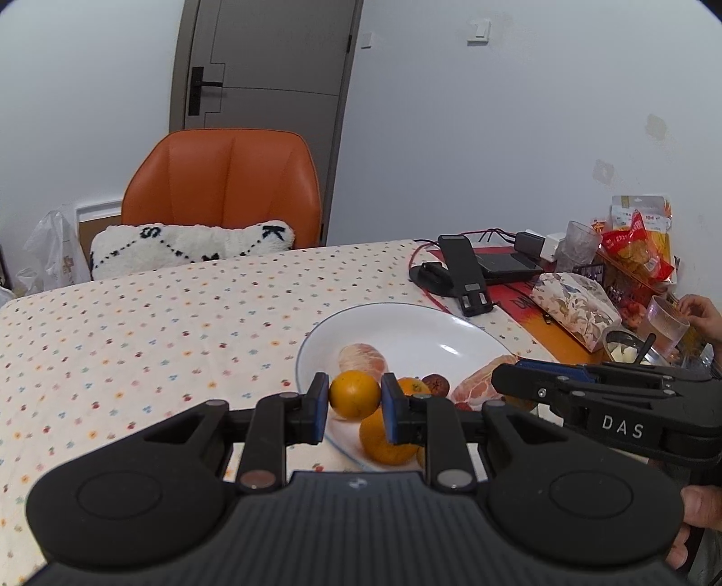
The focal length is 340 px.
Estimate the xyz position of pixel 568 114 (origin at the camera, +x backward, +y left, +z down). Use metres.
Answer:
(-0.665, -0.567, -0.504)

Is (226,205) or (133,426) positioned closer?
(133,426)

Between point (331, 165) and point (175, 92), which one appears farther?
point (331, 165)

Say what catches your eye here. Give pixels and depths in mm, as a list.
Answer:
- dark red date (436, 383): 271 mm
- white plate (406, 325): 340 mm
- floral pouch (576, 304): 405 mm
- orange chair (224, 198): 719 mm

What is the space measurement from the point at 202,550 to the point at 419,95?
139.4cm

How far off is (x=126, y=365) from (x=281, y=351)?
6.16 inches

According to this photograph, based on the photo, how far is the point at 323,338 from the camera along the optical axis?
29.3 centimetres

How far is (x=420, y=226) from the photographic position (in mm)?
1276

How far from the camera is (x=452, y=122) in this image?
1024 millimetres

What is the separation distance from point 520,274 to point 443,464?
55.1 centimetres

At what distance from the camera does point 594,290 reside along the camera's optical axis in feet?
1.386

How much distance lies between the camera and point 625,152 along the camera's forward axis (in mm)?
561

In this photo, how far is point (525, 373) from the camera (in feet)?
0.547

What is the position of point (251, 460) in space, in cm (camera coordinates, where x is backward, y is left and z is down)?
(-6.3, 2.3, 3.4)

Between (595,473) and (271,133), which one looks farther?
(271,133)

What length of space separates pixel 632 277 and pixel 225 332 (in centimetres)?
72.2

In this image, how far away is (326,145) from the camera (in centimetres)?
164.1

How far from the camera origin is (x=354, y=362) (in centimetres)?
28.2
